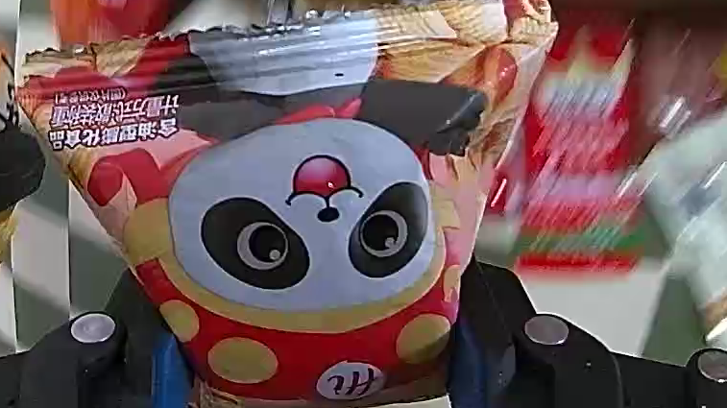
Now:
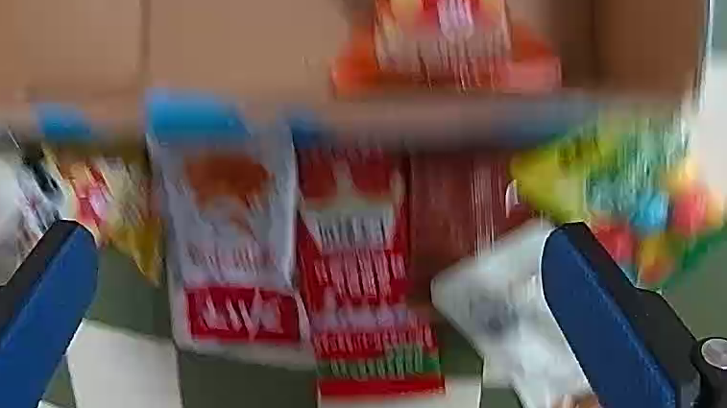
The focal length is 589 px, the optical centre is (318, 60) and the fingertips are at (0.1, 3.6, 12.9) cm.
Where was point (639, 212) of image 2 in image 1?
out of view
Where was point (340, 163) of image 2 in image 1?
[583, 28]
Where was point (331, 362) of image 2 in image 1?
[538, 234]
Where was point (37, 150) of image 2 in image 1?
out of view
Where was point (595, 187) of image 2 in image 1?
out of view
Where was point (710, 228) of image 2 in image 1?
out of view
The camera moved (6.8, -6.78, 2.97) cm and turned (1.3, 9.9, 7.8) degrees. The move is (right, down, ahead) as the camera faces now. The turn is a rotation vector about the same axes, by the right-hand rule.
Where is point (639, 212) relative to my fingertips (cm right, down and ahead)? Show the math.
Match in image 1: out of view, so can't triangulate
Estimated depth ≈ 22.0 cm
Right of the camera ≈ 13.8 cm
Down from the camera ≈ 6.5 cm
From the fingertips = (right, down, depth) - fingertips = (13.8, 6.5, 22.0) - (0.1, 3.6, 12.9) = (13.7, 2.9, 9.1) cm
Between the fingers? no
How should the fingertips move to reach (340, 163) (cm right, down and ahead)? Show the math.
Match in image 1: (583, 28)
Lens distortion: large, but it has little effect on this depth
With the camera's turn undone = (583, 28) rotated by (-1.3, -9.9, -7.8) degrees = (463, 16)
Disparity in y = 16 - 163 = -147 px
Pixels from centre = 16 - 60 = -44 px
Depth = (focal length × move down - pixels from centre × move ahead) / disparity = (589 × (-6.78) - (-44) × 2.97) / (-147) = (-3993.42 - (-130.68)) / (-147) = -3862.74 / (-147) = 26.3 cm
Right of the camera = (x - centre x) × depth / focal length = (340 - 318) × 26.3 / 589 = 1.0 cm
Down from the camera = (y - centre y) × depth / focal length = (163 - 60) × 26.3 / 589 = 4.6 cm
From the fingertips = (right, down, depth) - fingertips = (1.0, 4.6, 26.3) - (0.1, 3.6, 12.9) = (0.9, 1.0, 13.4) cm
Between the fingers? no
